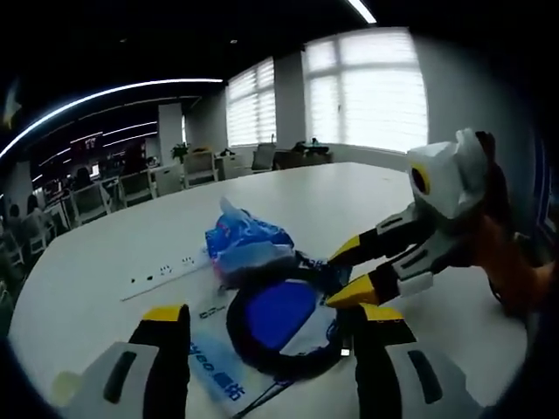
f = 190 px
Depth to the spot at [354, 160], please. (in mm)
2124 mm
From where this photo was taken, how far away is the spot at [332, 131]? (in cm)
229.6 cm
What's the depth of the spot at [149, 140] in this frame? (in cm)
433.4 cm
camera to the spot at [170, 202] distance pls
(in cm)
60.4 cm
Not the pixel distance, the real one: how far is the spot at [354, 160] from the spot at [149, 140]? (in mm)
5687 mm
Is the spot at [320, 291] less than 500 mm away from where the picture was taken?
yes
